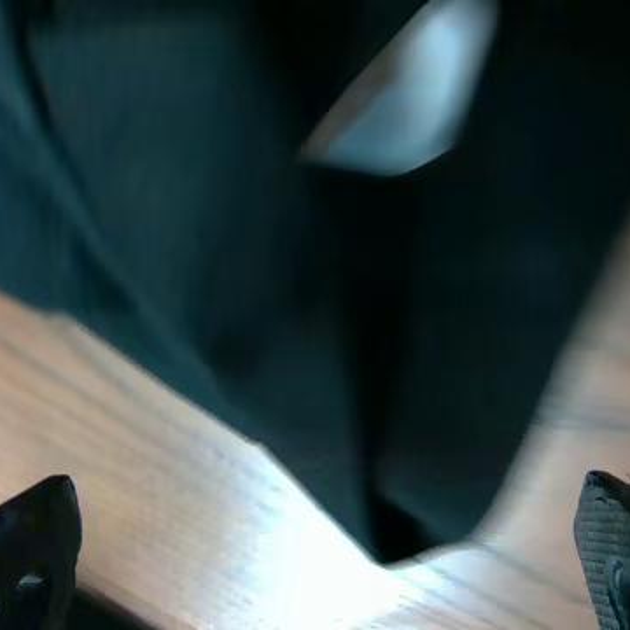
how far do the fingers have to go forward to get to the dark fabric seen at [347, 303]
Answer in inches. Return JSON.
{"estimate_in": 2.8}
